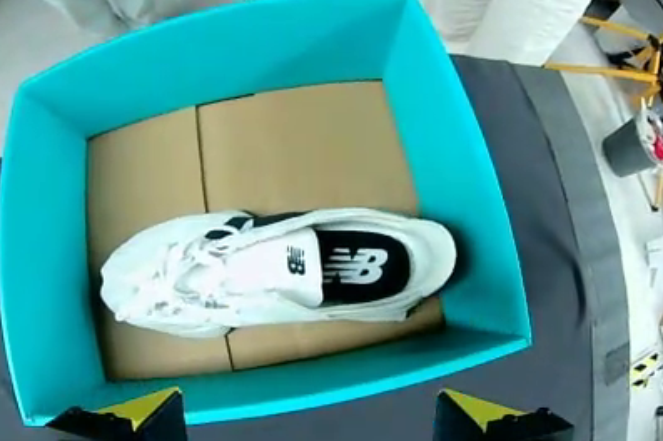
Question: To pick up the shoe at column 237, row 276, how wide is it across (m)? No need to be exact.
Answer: 0.07 metres

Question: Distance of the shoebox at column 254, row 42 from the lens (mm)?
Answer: 264 millimetres

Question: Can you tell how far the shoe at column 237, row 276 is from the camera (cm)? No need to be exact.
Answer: 24 centimetres

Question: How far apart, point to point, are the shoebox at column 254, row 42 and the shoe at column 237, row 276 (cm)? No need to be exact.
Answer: 21 centimetres

